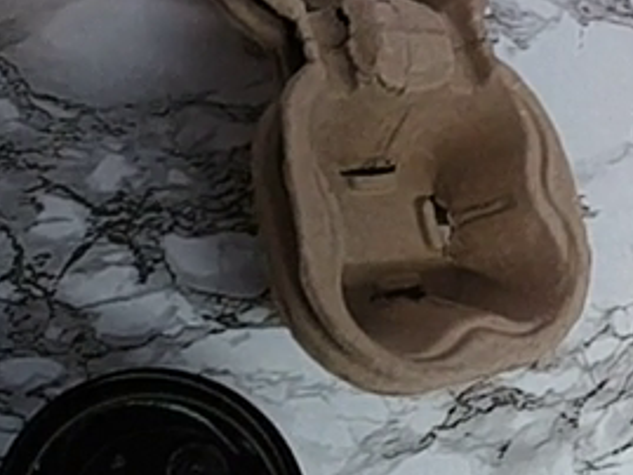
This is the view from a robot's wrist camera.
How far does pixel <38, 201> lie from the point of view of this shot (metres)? Estimated at 0.252 m.
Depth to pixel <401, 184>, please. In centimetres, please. Around 28.1 cm.
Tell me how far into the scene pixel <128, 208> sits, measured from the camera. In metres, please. Depth: 0.262 m.
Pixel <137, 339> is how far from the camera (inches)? It's about 9.9 in away.
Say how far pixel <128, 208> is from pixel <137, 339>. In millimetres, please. Approximately 44 mm.
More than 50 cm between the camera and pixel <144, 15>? No.
